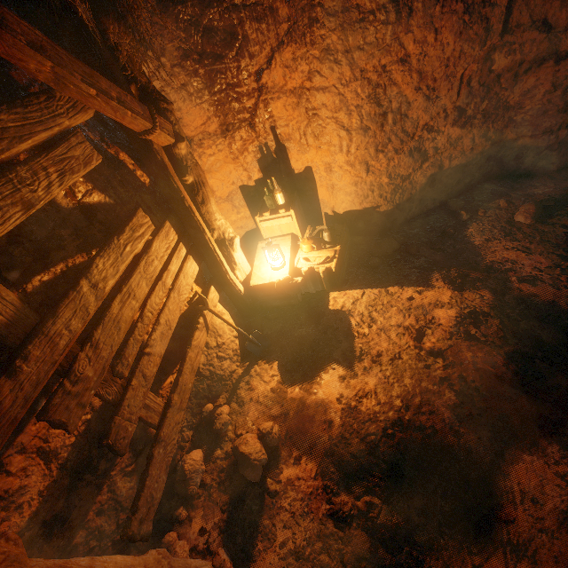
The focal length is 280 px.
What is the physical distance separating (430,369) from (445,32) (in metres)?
3.98

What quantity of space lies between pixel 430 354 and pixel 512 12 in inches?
162

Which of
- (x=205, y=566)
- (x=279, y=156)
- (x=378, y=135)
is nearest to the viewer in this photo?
(x=205, y=566)

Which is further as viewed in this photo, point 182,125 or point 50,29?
point 182,125

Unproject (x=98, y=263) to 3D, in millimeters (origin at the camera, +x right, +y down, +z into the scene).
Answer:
(-1403, -157, 2143)

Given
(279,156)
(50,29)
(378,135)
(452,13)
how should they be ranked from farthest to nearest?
(279,156)
(378,135)
(452,13)
(50,29)

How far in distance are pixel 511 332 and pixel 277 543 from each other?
3176mm

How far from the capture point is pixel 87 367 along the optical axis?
1938 mm

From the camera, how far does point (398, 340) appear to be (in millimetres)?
3520

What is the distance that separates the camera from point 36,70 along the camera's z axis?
168 cm

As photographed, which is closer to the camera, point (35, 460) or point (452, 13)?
point (35, 460)

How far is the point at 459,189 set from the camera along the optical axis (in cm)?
498

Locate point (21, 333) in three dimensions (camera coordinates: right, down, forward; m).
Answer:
(-1.52, 0.29, 1.65)

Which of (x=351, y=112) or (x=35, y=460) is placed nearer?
(x=35, y=460)

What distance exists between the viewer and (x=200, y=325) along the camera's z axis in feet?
10.8

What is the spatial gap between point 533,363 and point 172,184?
4119mm

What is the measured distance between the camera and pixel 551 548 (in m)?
2.08

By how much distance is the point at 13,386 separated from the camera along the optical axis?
151cm

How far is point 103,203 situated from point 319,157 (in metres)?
3.27

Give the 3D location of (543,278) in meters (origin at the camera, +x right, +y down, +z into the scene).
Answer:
(3.28, -0.07, 3.59)

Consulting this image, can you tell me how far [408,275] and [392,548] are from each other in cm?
296

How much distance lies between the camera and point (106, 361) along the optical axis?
208 cm

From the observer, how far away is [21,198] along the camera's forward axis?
5.62 feet
